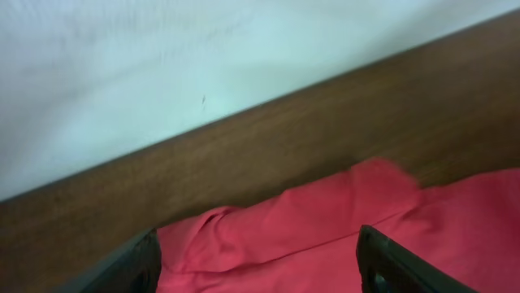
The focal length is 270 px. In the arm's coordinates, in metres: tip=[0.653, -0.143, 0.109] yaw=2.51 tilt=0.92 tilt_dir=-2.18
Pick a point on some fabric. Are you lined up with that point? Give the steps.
Fabric: pixel (275, 247)
Going straight down, the gripper lands at: (261, 259)
Error right in the image: about 0.009 m
Error up in the image: about 0.009 m
Image right, in the arm's axes = (cos(yaw), sin(yaw)) = (cos(2.51), sin(2.51)) = (-0.807, 0.590)
Image up, in the arm's axes = (-sin(yaw), cos(yaw)) = (-0.590, -0.807)
Move = error right * image right + error up * image up = 0.009 * (-0.807, 0.590) + 0.009 * (-0.590, -0.807) = (-0.013, -0.002) m
New position = tip + move = (0.653, -0.143) + (-0.013, -0.002) = (0.640, -0.145) m
Length of the move = sqrt((-0.013)^2 + (-0.002)^2) = 0.013 m
Lined up (within 0.02 m)? 0.013 < 0.02, so yes
